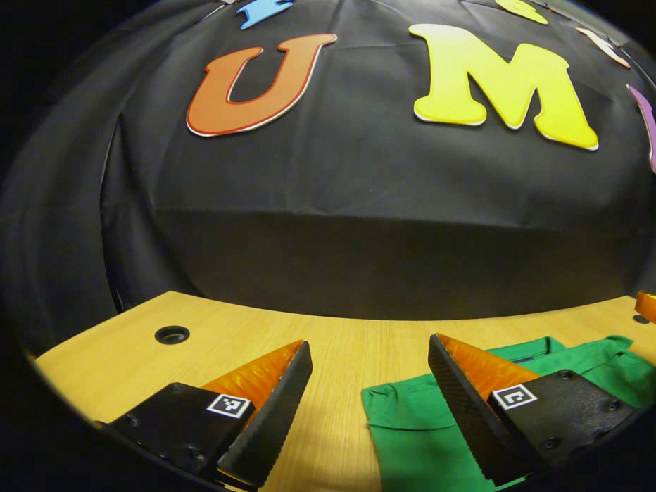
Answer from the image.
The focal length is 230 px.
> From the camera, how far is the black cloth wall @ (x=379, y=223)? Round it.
around 26 cm
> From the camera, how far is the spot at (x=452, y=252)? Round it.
around 25 cm
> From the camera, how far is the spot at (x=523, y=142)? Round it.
around 21 cm
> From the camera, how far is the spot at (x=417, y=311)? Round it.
around 28 cm
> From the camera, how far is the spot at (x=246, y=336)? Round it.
around 27 cm
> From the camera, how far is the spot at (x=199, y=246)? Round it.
around 31 cm
